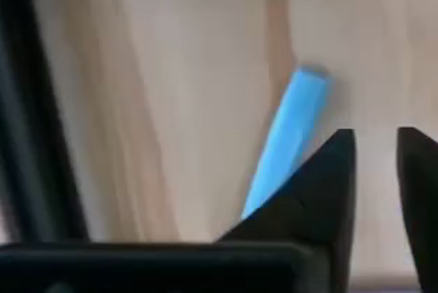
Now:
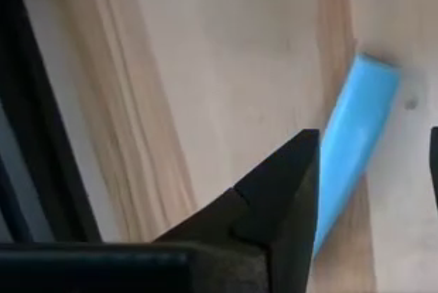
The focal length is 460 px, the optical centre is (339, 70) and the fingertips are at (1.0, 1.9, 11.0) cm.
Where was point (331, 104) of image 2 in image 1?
[277, 106]
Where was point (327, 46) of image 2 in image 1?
[273, 61]
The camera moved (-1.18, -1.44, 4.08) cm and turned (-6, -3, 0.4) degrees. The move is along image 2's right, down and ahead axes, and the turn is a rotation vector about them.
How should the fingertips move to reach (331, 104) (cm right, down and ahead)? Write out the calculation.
Same point in image 1: (277, 106)
Lens distortion: small
With the camera's turn undone = (277, 106) rotated by (6, 3, -0.4) degrees = (302, 58)
Disparity in y = 58 - 104 = -46 px
Pixels from centre = 58 - 70 = -12 px
Depth = (focal length × move down - pixels from centre × move ahead) / disparity = (460 × (-1.44) - (-12) × 4.08) / (-46) = (-662.4 - (-48.96)) / (-46) = -613.44 / (-46) = 13.3 cm
Right of the camera = (x - centre x) × depth / focal length = (331 - 339) × 13.3 / 460 = -0.2 cm
Down from the camera = (y - centre y) × depth / focal length = (104 - 70) × 13.3 / 460 = 1.0 cm
Offset = (right, down, depth) - fingertips = (-0.2, 1.0, 13.3) - (1.0, 1.9, 11.0) = (-1.2, -0.9, 2.3) cm
Between the fingers? no
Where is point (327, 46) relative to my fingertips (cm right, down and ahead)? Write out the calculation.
Same point in image 1: (273, 61)
Lens distortion: small
With the camera's turn undone = (273, 61) rotated by (6, 3, -0.4) degrees = (297, 13)
Disparity in y = 13 - 46 = -33 px
Pixels from centre = 13 - 70 = -57 px
Depth = (focal length × move down - pixels from centre × move ahead) / disparity = (460 × (-1.44) - (-57) × 4.08) / (-33) = (-662.4 - (-232.56)) / (-33) = -429.84 / (-33) = 13.0 cm
Right of the camera = (x - centre x) × depth / focal length = (327 - 339) × 13.0 / 460 = -0.3 cm
Down from the camera = (y - centre y) × depth / focal length = (46 - 70) × 13.0 / 460 = -0.7 cm
Offset = (right, down, depth) - fingertips = (-0.3, -0.7, 13.0) - (1.0, 1.9, 11.0) = (-1.3, -2.6, 2.0) cm
Between the fingers? no
